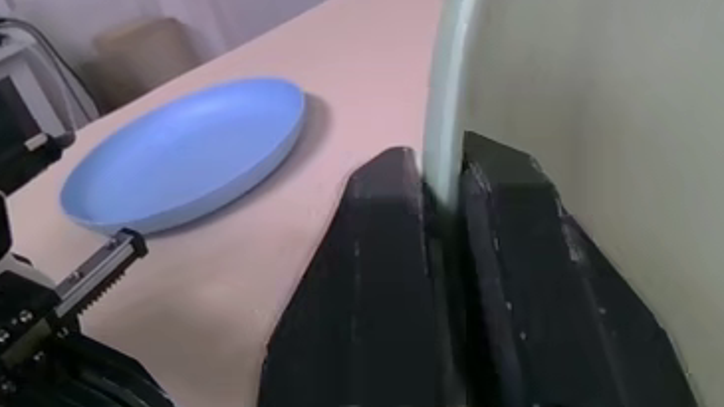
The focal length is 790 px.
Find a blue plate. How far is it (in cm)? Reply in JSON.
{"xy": [241, 134], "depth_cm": 62.7}
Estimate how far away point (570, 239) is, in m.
0.070
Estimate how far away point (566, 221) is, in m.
0.072
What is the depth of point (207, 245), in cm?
49.8
